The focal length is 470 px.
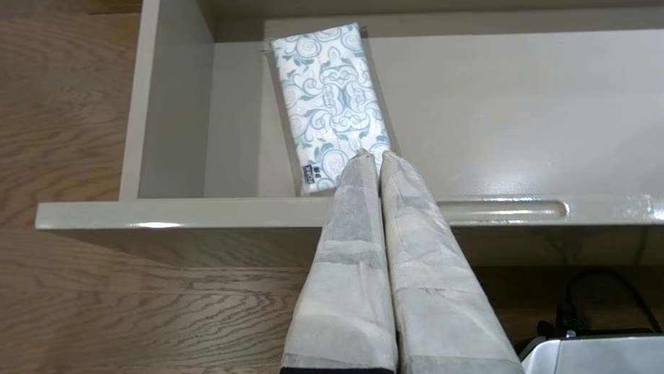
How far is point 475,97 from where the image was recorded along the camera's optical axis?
55.7 cm

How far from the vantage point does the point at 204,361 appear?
2.864ft

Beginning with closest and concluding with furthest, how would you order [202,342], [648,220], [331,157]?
[648,220] → [331,157] → [202,342]

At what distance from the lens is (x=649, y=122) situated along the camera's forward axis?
1.741 ft

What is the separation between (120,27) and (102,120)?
0.796 feet

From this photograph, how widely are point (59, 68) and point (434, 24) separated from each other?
91.7 cm

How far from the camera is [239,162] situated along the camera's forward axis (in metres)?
0.556

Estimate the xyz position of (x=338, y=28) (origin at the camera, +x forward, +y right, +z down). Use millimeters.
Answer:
(560, 8, -188)

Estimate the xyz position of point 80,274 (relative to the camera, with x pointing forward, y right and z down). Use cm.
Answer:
(94.1, -50.5, 17.6)

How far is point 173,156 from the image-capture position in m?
0.464

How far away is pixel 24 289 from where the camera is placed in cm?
94.1

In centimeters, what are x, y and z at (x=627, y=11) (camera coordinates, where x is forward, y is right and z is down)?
(57.2, 36.4, -21.6)

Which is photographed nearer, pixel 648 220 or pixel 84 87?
pixel 648 220

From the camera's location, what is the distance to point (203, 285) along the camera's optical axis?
0.917 m

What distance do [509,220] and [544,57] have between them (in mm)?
346

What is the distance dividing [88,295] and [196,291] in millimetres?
218

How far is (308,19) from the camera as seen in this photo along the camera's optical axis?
0.603 m

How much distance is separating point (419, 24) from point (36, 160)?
2.896ft

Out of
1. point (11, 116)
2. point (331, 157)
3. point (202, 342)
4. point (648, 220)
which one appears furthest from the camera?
point (11, 116)

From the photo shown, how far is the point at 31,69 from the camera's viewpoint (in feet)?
3.599

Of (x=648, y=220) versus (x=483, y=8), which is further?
(x=483, y=8)

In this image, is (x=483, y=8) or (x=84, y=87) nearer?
(x=483, y=8)

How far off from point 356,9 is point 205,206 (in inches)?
14.73
